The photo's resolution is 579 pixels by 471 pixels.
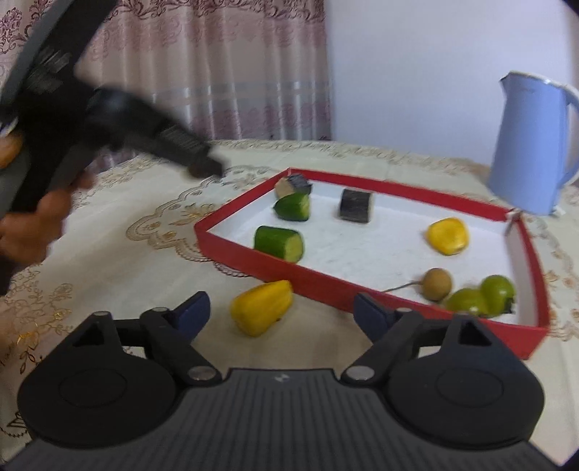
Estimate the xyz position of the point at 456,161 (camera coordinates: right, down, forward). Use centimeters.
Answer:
(39.8, -15.4, 50.6)

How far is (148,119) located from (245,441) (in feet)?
0.422

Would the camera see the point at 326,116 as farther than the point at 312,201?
Yes

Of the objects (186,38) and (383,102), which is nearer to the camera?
(186,38)

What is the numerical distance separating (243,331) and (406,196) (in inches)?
9.60

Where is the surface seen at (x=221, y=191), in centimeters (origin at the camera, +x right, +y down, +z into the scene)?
(-9.2, -5.7, 40.4)

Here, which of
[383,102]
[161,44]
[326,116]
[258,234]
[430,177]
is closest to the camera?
[258,234]

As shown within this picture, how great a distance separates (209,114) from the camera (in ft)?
3.298

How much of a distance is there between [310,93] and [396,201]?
1.123m

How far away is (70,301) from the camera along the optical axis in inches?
7.77

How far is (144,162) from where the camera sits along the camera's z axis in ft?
2.073

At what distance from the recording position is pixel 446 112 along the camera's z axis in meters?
0.882

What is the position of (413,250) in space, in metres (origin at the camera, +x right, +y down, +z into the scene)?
(0.130, 0.021, 0.244)

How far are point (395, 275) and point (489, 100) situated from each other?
1.006 meters

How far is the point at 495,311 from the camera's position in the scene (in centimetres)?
14.5

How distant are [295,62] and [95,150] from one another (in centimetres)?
124.5

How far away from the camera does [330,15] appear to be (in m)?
1.011

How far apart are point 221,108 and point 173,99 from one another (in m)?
0.209

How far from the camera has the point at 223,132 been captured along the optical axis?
3.463 feet

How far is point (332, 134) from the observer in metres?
1.351

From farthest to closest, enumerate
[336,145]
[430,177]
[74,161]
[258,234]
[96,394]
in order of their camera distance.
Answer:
[336,145]
[430,177]
[258,234]
[74,161]
[96,394]

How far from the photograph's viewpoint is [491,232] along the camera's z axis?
250 millimetres
